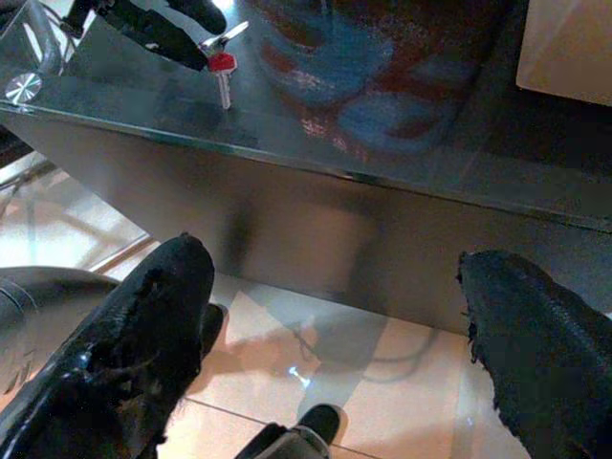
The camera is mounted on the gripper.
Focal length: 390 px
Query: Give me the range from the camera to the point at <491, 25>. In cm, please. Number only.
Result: 26.7
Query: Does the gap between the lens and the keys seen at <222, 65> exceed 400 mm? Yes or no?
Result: no
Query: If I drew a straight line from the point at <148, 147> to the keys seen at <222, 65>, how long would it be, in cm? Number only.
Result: 7.9
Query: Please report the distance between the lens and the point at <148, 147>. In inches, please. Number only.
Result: 11.0
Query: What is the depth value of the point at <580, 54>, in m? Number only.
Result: 0.215
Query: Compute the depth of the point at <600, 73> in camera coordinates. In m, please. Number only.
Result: 0.222
